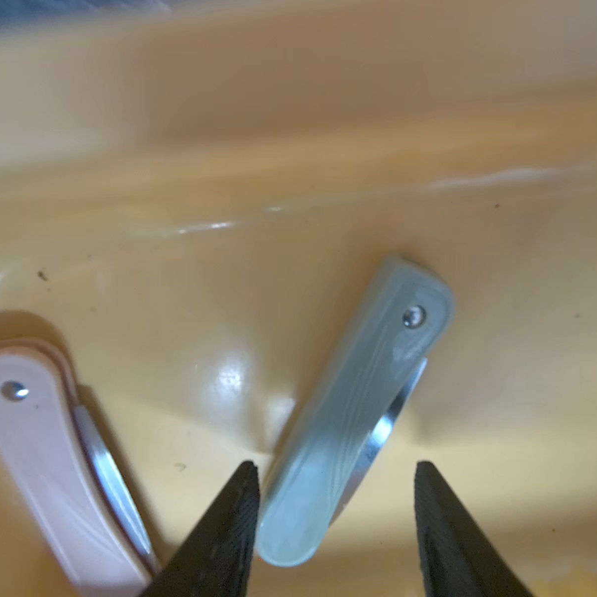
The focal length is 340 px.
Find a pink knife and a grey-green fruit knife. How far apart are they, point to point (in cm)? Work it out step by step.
Pink knife: pixel (38, 456), depth ≈ 9.7 cm
Grey-green fruit knife: pixel (338, 414), depth ≈ 9.3 cm
Difference in the image plane ≈ 8.7 cm
Depth difference = 9.7 - 9.3 = 0.4 cm
Straight-line distance = sqrt(difference in the image plane^2 + depth difference^2) = sqrt(8.7^2 + 0.4^2) = 8.7 cm
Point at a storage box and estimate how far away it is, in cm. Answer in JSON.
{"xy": [572, 248], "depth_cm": 9.2}
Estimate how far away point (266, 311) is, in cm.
9.4
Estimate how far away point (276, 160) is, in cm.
8.3
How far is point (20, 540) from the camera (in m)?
0.104
